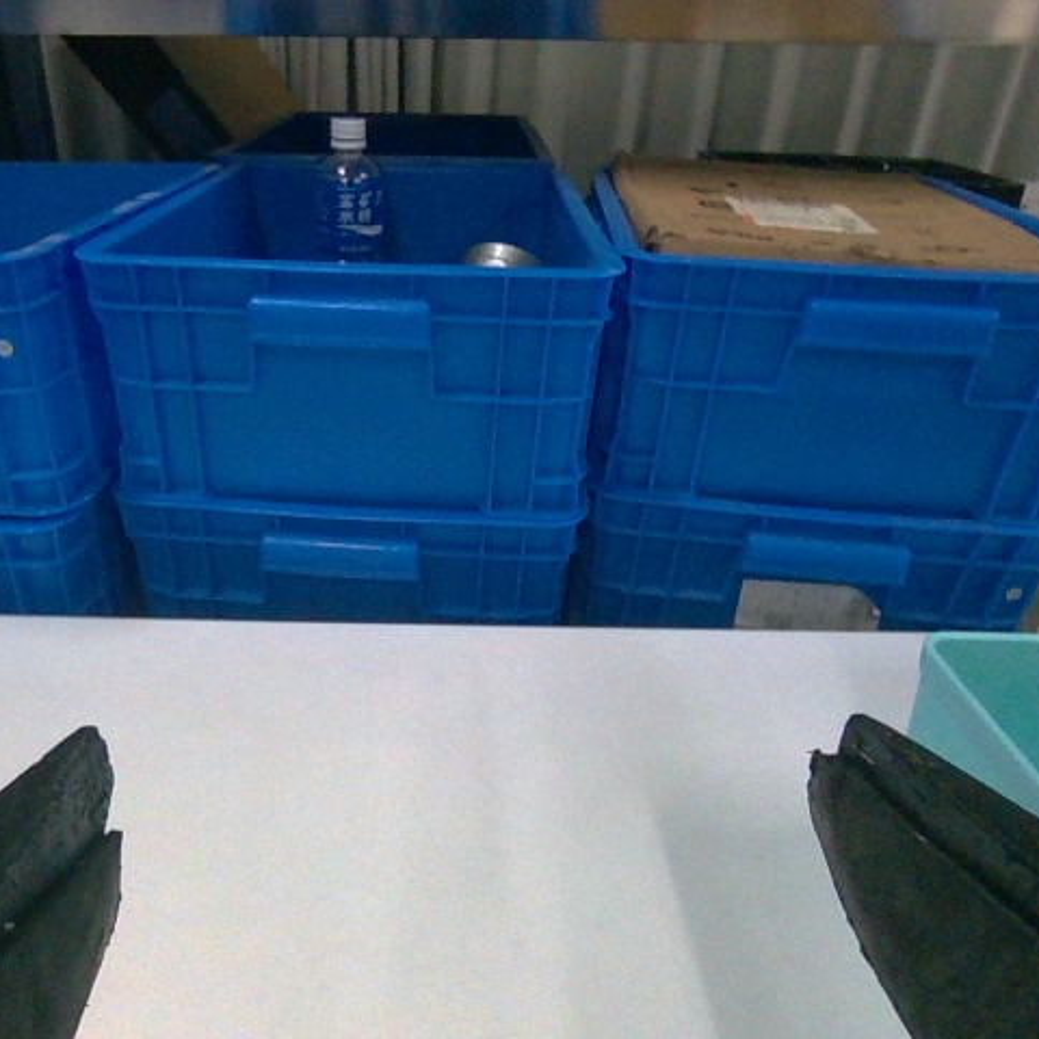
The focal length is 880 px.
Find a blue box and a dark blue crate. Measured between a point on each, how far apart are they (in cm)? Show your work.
Blue box: pixel (425, 379), depth ≈ 53.0 cm
Dark blue crate: pixel (901, 390), depth ≈ 54.2 cm
Gap across the image ≈ 29.5 cm
Depth gap = 54.2 − 53.0 = 1.2 cm
Total distance = √(gap across the image² + depth gap²) = √(29.5² + 1.2²) = 29.5 cm
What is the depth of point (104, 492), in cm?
59.6
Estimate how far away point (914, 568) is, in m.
0.599
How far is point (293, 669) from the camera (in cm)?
52.1
